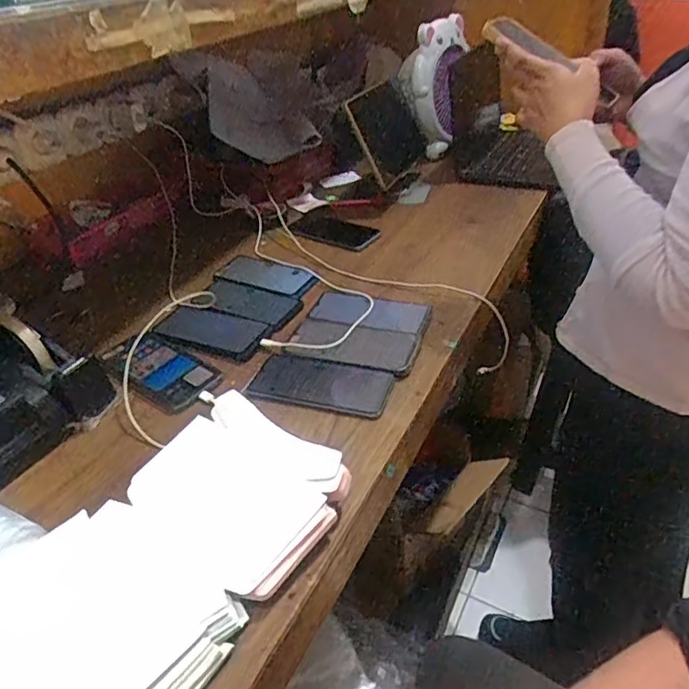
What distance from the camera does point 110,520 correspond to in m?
0.501

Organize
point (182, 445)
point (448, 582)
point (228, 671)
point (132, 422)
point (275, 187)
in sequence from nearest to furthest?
point (228, 671)
point (182, 445)
point (132, 422)
point (275, 187)
point (448, 582)

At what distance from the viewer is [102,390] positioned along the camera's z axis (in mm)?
658

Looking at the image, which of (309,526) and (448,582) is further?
(448,582)

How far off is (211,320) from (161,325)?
2.73 inches

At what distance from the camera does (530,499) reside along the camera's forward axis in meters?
1.338

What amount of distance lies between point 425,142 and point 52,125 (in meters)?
0.723

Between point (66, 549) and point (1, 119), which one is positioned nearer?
point (66, 549)

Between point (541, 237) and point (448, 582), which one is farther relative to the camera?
point (448, 582)

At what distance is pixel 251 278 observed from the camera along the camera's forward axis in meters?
0.857

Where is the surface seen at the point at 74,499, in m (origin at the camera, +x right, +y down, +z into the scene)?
(-0.285, 0.164, 0.590)

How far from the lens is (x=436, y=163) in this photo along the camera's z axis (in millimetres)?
1181

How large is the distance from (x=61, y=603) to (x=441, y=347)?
0.475 m

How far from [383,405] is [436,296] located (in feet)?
0.754

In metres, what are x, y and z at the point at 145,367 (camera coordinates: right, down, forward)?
(-0.247, 0.029, 0.694)

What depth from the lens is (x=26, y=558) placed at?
472 millimetres

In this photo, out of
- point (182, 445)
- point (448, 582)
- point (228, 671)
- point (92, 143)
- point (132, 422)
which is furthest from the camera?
point (448, 582)

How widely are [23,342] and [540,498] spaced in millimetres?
1148

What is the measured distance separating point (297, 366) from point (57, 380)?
0.880 feet

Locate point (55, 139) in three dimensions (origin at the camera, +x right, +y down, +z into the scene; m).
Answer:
(-0.442, -0.314, 0.858)

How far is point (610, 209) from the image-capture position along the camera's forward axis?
1.686ft

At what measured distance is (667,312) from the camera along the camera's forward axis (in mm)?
506

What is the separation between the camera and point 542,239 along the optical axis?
777 millimetres
